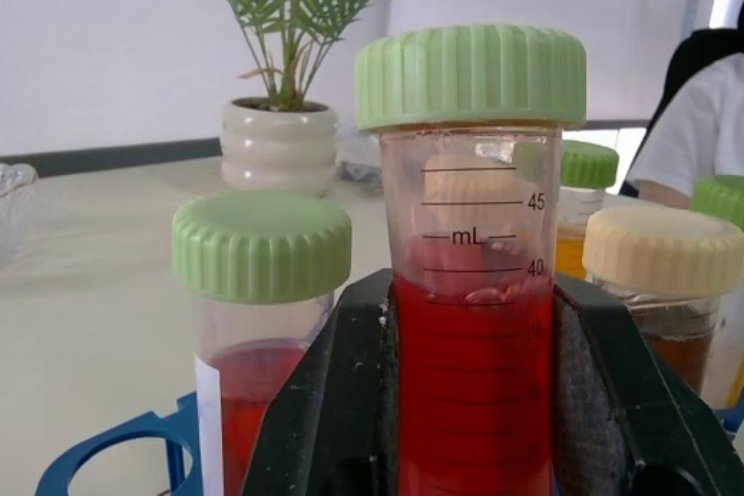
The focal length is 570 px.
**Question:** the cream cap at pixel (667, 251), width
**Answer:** I'd put it at 37 millimeters.

